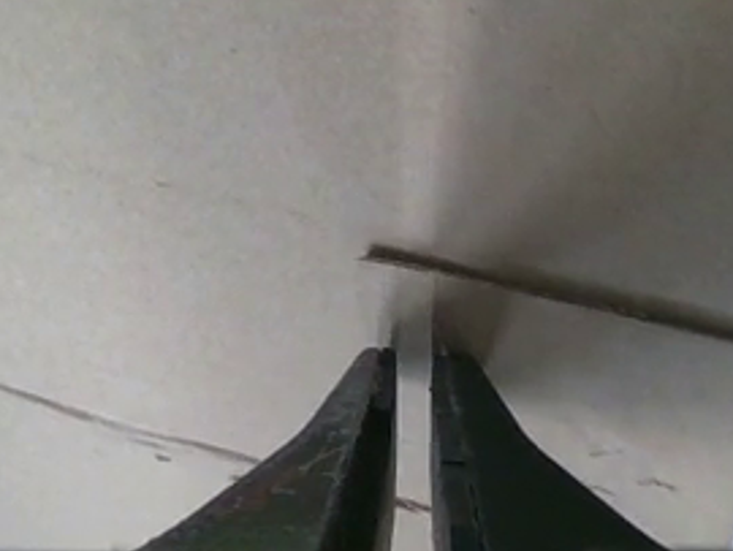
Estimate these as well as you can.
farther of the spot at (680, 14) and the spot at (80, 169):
the spot at (80, 169)
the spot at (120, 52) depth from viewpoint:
13.4 centimeters
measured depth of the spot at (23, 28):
13.7 centimeters
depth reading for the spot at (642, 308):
13.1 centimeters
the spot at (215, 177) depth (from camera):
14.3 centimeters
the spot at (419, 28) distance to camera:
11.4 centimeters
